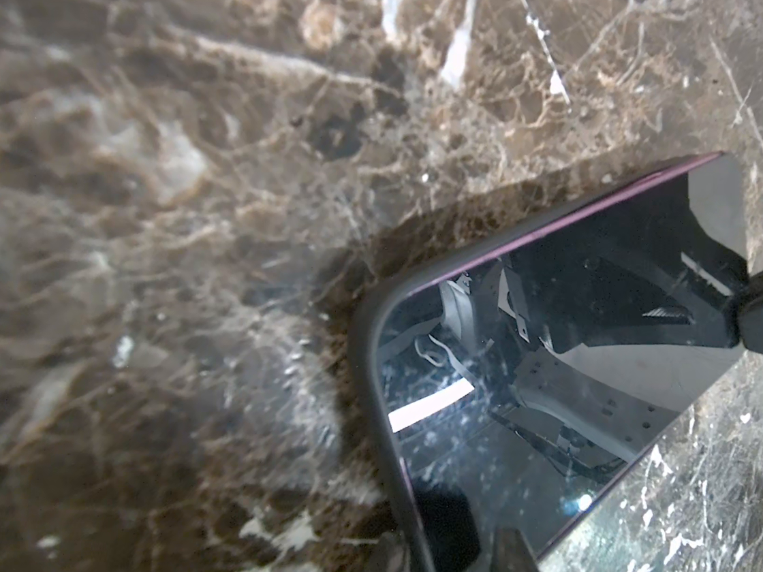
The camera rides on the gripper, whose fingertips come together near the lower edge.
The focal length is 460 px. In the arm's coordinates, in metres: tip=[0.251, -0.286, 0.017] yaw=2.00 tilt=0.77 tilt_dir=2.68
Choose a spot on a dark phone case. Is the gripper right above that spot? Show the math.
Dark phone case: pixel (403, 284)
Where the gripper would land: (446, 562)
Gap right in the picture ≈ -0.011 m
Gap up in the picture ≈ 0.053 m
Picture right, in the arm's axes = (cos(yaw), sin(yaw)) = (cos(2.00), sin(2.00)) = (-0.416, 0.909)
Picture up, in the arm's axes = (-sin(yaw), cos(yaw)) = (-0.909, -0.416)
Move = gap right × picture right + gap up × picture up = -0.011 × (-0.416, 0.909) + 0.053 × (-0.909, -0.416) = (-0.044, -0.032) m
New position = tip + move = (0.251, -0.286) + (-0.044, -0.032) = (0.207, -0.318) m
Length of the move = √((-0.044)² + (-0.032)²) = 0.054 m
Lined up (within 0.02 m)? 0.054 ≥ 0.02, so no
